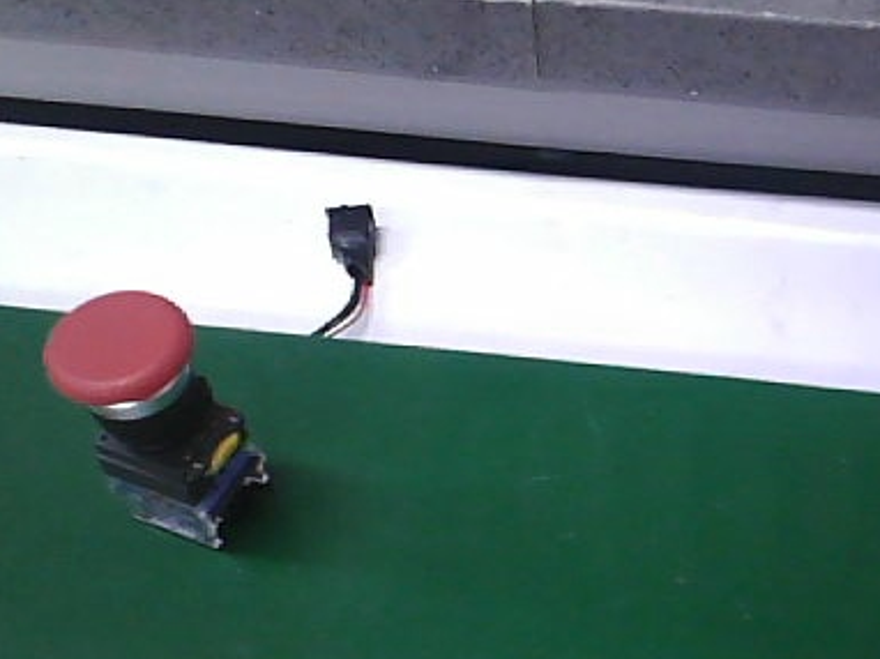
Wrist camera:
Prompt: After exchanging the two side halves of this picture, would the left half contain the red button at 120,344?
Response: No

Prompt: Which way does the red button at 120,344 travel if it's shoved inward, toward the photo's middle, right or left?
Response: Right

